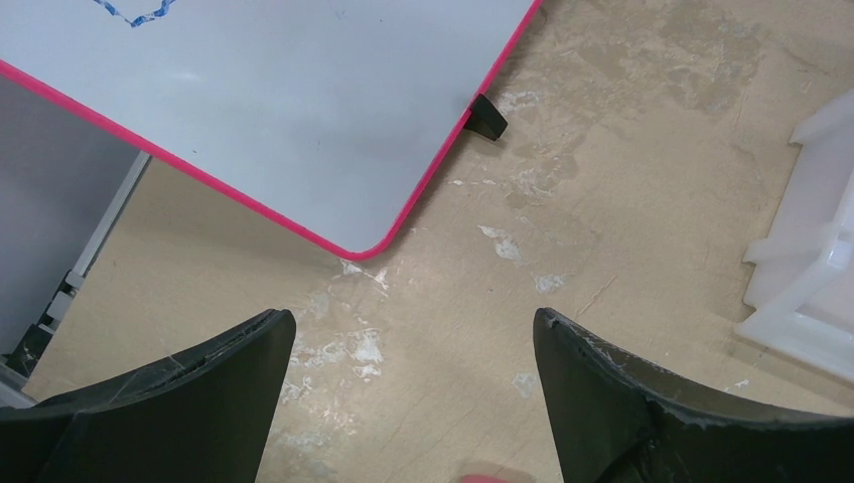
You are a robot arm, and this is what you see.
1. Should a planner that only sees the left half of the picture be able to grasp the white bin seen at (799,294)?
no
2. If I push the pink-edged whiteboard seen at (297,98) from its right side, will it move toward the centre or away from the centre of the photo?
away from the centre
